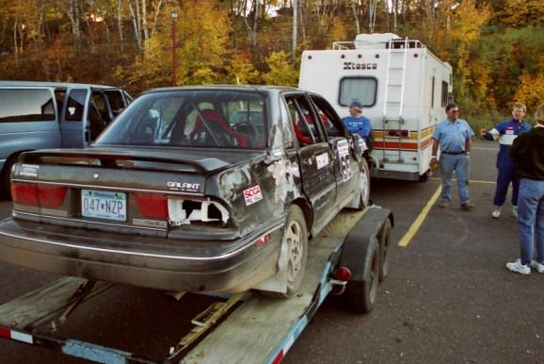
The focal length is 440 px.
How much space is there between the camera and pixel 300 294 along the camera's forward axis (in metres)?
3.12

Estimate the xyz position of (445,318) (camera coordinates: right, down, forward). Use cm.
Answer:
(150, 117, 375)

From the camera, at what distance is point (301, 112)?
401 cm

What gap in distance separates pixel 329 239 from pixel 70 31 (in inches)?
2181

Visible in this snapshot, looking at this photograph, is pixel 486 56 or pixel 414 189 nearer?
pixel 414 189

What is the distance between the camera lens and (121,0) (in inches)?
1809

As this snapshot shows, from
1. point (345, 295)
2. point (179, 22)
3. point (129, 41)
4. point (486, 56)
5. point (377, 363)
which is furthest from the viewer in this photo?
point (129, 41)

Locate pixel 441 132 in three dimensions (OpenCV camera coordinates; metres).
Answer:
(2.93, -0.85, 7.30)

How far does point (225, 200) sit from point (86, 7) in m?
52.7

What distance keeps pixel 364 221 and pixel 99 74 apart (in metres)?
40.0

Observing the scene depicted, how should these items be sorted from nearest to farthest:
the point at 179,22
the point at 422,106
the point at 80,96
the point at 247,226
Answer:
the point at 247,226 → the point at 422,106 → the point at 80,96 → the point at 179,22

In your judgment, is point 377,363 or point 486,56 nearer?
point 377,363

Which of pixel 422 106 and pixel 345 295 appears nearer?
pixel 345 295

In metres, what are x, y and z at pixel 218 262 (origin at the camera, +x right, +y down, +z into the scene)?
(-0.28, 0.43, 2.42)

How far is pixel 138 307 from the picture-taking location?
3976 mm

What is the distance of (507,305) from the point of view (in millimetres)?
3970

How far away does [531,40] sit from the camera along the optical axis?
2513 centimetres

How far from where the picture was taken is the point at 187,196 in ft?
8.17

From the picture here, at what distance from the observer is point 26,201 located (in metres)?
2.99

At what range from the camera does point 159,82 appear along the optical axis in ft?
105

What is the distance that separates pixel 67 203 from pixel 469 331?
314 cm

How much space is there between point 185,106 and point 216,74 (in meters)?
28.3

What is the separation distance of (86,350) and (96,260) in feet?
1.56
